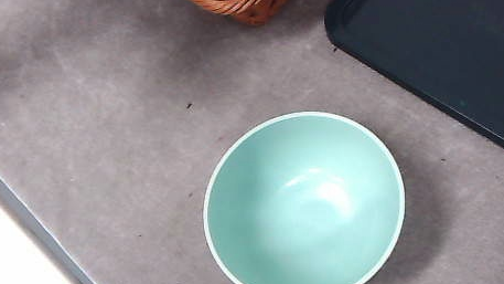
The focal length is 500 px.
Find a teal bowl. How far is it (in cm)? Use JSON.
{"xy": [306, 199], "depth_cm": 34.5}
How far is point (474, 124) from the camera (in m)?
0.328
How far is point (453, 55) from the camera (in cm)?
34.8
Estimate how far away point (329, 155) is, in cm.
32.5
